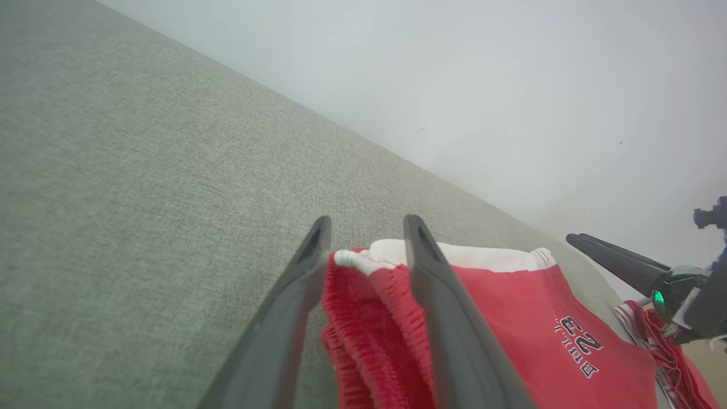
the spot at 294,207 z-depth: 175 mm
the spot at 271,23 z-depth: 373 mm
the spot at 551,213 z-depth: 668 mm
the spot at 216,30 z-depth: 371 mm
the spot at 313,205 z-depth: 185 mm
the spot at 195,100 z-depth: 190 mm
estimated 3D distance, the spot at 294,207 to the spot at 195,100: 107 mm
